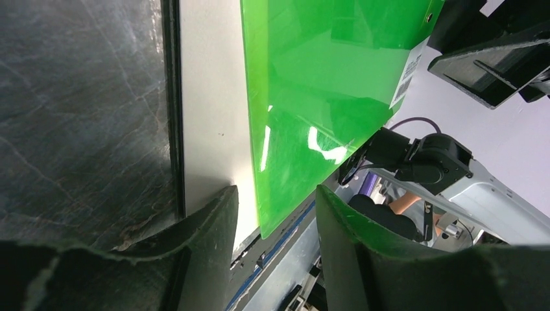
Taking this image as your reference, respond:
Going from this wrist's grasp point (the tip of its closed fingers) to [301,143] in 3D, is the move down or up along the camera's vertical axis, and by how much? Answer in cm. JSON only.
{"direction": "up", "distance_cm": 2.7}

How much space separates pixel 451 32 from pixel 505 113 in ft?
1.452

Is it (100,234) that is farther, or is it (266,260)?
(266,260)

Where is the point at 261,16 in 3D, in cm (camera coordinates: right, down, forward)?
(-0.7, -5.3, 10.5)

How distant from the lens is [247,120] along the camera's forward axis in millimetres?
131

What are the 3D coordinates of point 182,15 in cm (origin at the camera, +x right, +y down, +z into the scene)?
(-2.7, -4.0, 7.8)

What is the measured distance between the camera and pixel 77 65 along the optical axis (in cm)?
6.4

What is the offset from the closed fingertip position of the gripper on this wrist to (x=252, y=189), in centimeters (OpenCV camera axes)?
(-1.5, 0.2, 2.5)

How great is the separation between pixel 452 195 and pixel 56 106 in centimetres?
46.5

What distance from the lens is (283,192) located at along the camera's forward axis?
0.217m

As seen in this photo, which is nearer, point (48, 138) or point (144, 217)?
point (48, 138)

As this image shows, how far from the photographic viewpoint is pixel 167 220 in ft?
0.396

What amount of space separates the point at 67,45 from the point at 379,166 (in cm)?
44.8

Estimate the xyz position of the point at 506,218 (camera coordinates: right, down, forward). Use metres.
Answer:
(0.319, 0.088, 0.390)

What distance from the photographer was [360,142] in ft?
1.045

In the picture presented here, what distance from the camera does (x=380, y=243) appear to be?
2.92 inches

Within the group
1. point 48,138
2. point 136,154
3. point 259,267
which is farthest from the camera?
point 259,267

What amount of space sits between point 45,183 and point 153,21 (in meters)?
0.050

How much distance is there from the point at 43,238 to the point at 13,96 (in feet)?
0.137

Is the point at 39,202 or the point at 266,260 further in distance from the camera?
the point at 266,260

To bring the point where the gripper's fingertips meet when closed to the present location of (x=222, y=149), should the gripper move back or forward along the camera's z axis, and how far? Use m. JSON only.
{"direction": "back", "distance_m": 0.023}

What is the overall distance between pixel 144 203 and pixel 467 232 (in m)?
1.157

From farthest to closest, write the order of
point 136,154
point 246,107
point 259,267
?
point 259,267 > point 246,107 > point 136,154

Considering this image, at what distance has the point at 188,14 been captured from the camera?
0.262ft

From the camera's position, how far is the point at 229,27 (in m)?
0.095

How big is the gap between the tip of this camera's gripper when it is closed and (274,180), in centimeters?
4.1

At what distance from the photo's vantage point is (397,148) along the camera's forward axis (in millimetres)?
439
